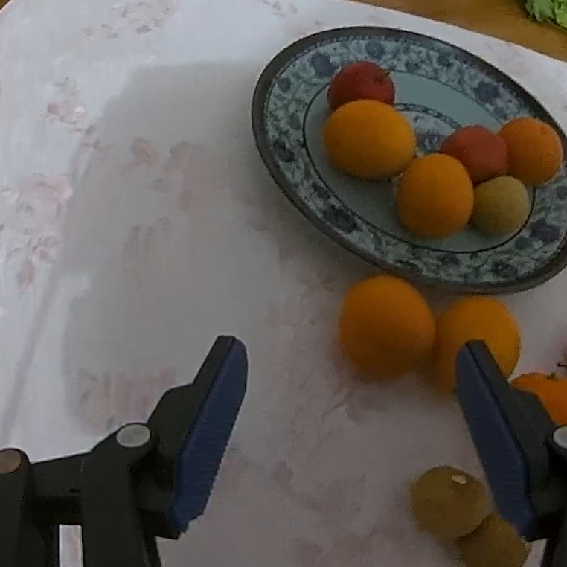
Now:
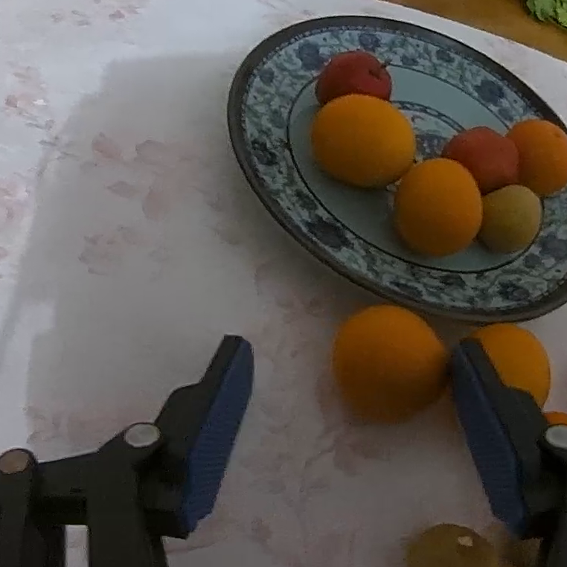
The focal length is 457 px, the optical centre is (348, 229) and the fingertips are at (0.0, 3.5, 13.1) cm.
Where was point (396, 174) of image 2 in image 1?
[399, 168]
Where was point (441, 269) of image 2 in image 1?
[439, 250]
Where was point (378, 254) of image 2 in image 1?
[383, 236]
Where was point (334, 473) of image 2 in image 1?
[346, 423]
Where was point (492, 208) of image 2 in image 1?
[482, 197]
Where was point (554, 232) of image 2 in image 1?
[543, 218]
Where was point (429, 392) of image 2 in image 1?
[425, 348]
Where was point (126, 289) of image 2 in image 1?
[166, 270]
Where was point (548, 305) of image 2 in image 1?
[534, 280]
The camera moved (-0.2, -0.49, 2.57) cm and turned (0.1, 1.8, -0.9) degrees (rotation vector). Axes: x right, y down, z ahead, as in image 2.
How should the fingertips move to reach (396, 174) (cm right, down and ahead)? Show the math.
Same point in image 1: (399, 168)
Lens distortion: small
Without the rotation = (399, 168) rotated by (-0.1, -1.8, 0.9) degrees = (385, 170)
Shift in x = 385 − 396 = -11 px
Pixels from centre = 385 − 348 = 37 px
Depth = (focal length × move right − pixels from centre × move ahead) ÷ shift = (457 × (-0.2) − 37 × 2.57) ÷ (-11) = (-91.4 − 95.09) ÷ (-11) = -186.49 ÷ (-11) = 17.0 cm
Right of the camera = (x − centre x) × depth ÷ focal length = (396 − 348) × 17.0 ÷ 457 = 1.8 cm
Down from the camera = (y − centre y) × depth ÷ focal length = (174 − 229) × 17.0 ÷ 457 = -2.0 cm
Offset = (right, down, depth) − fingertips = (1.8, -2.0, 17.0) − (0.0, 3.5, 13.1) = (1.8, -5.5, 3.9) cm
Is that point where the fingertips would close? no
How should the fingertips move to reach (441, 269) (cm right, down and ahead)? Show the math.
Same point in image 1: (439, 250)
Lens distortion: small
Without the rotation = (439, 250) rotated by (-0.1, -1.8, 0.9) degrees = (424, 252)
Shift in x = 424 − 441 = -17 px
Pixels from centre = 424 − 348 = 76 px
Depth = (focal length × move right − pixels from centre × move ahead) ÷ shift = (457 × (-0.2) − 76 × 2.57) ÷ (-17) = (-91.4 − 195.32) ÷ (-17) = -286.72 ÷ (-17) = 16.9 cm
Right of the camera = (x − centre x) × depth ÷ focal length = (441 − 348) × 16.9 ÷ 457 = 3.4 cm
Down from the camera = (y − centre y) × depth ÷ focal length = (269 − 229) × 16.9 ÷ 457 = 1.5 cm
Offset = (right, down, depth) − fingertips = (3.4, 1.5, 16.9) − (0.0, 3.5, 13.1) = (3.4, -2.0, 3.8) cm
Is that point where the fingertips would close? no
